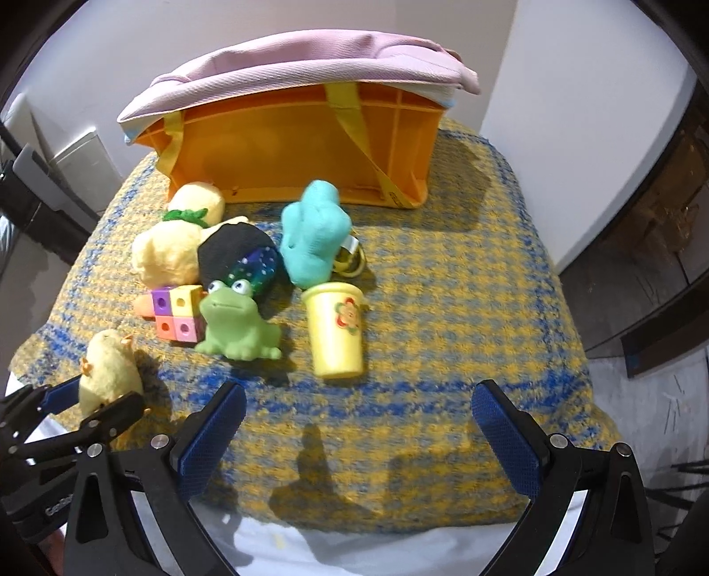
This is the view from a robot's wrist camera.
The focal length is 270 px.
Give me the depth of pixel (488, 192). 25.7 cm.
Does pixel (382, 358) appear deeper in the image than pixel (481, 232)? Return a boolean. False
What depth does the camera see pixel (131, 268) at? 20.9 cm.
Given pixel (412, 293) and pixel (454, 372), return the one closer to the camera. Pixel (454, 372).
